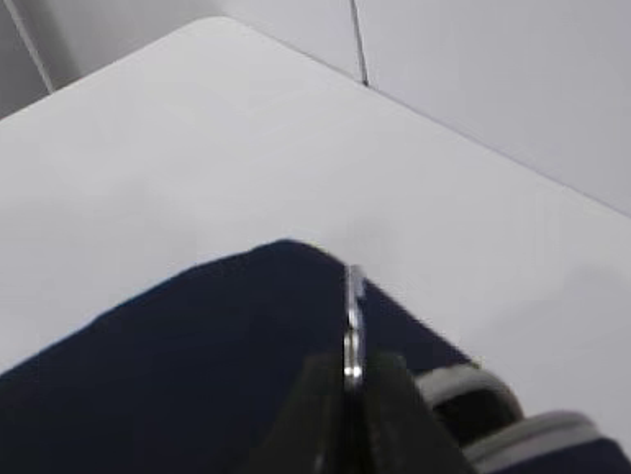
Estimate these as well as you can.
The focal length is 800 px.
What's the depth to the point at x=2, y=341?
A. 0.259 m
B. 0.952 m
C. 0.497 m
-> C
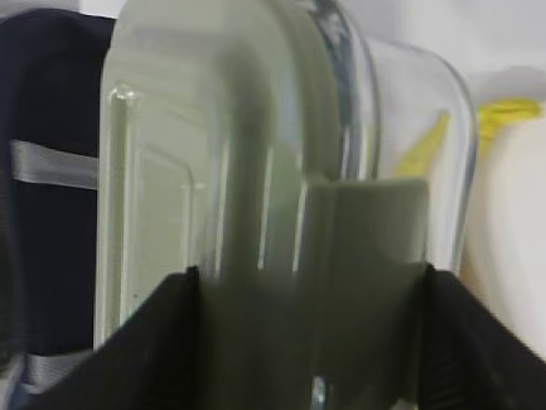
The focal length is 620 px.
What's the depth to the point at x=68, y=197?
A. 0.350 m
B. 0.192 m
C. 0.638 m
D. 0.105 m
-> A
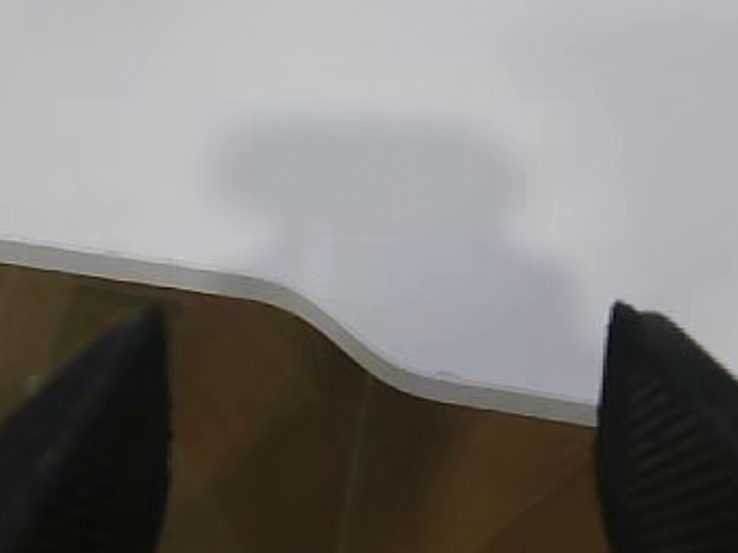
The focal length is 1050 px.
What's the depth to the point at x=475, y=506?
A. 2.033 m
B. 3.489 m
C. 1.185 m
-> C
